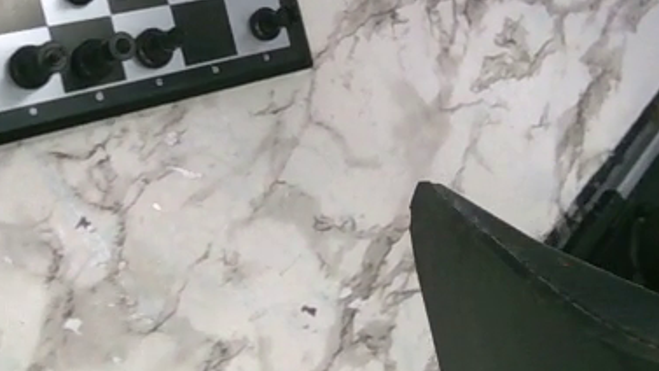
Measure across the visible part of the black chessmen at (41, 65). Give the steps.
Physical size ≈ 2.4 cm
Edges: (9, 65), (65, 65)
Size in pixels = 65 - 9 = 56 px
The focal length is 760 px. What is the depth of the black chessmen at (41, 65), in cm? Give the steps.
Distance = focal length * physical size / size in pixels = 760 * 2.4 / 56 = 32.6 cm
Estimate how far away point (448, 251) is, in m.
0.126
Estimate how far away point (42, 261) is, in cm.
34.7
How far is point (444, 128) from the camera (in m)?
0.475
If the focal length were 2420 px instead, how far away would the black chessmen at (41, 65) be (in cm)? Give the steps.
Distance = focal length * physical size / size in pixels = 2420 * 2.4 / 56 = 103.7 cm
